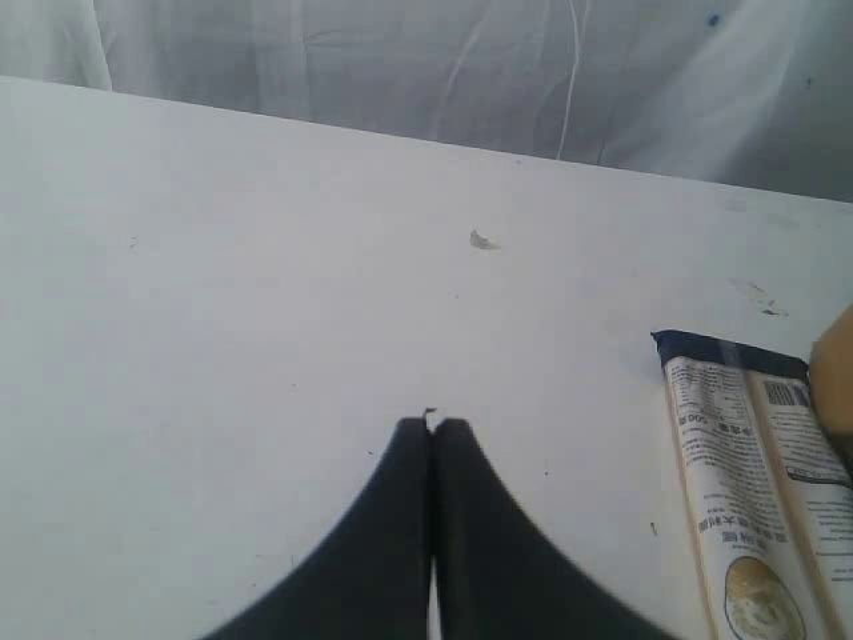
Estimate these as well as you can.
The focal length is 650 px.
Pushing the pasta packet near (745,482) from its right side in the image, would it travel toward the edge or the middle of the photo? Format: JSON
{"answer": "the middle"}
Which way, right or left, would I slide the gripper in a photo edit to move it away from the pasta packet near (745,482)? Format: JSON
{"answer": "left"}
